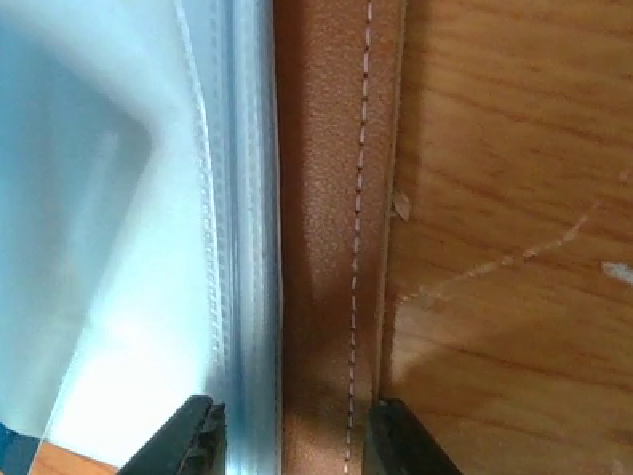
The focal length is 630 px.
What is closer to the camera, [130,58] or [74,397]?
[130,58]

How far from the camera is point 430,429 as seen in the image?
0.10 m

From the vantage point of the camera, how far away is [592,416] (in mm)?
84

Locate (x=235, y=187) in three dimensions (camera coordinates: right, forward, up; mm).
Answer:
(-11, 82, 7)

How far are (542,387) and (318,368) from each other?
3.1 cm

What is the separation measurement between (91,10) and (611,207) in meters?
0.07

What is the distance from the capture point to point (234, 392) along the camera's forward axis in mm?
95

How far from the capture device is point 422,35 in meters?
0.07

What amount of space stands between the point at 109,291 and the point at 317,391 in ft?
0.12

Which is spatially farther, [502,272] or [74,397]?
[74,397]

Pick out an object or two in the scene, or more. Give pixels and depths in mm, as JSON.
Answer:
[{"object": "card holder", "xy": [326, 69], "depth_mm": 76}]

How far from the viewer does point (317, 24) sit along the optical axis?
0.07 metres

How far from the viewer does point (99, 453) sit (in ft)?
0.37

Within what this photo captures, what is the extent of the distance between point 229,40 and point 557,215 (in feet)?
0.15

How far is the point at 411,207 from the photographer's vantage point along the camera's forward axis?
0.08 m

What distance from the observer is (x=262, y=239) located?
0.08 metres

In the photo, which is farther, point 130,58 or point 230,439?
point 230,439

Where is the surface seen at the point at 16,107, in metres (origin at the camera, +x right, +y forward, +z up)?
(-0.044, 0.089, 0.019)
